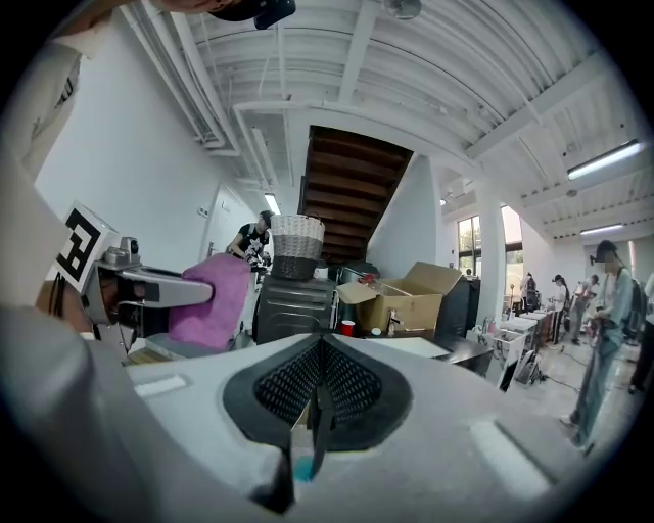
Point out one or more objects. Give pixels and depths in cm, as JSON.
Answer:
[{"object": "cloth", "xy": [213, 301], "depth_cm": 16.2}]

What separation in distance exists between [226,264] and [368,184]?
2.21 metres

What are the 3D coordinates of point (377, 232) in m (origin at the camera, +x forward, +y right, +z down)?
(2.618, 0.920, -0.448)

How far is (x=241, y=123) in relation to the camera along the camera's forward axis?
1.17m

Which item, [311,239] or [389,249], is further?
[389,249]

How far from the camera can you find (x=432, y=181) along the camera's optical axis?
1385 millimetres

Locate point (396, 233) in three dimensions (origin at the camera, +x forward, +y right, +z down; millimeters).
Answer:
(2033, 1003, -342)

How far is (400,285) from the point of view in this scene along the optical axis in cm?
150.9

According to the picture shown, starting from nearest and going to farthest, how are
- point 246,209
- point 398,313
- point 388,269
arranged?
point 398,313 → point 388,269 → point 246,209

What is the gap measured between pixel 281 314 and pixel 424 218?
169.9 cm

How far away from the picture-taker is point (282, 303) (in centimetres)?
102.2

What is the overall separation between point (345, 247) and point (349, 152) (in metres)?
1.73

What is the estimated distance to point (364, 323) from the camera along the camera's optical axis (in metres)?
1.17

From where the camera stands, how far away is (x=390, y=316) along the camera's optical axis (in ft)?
3.08

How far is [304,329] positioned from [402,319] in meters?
0.69

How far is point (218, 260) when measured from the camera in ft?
0.61

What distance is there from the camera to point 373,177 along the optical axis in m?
1.86

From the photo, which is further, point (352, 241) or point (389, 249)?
point (352, 241)
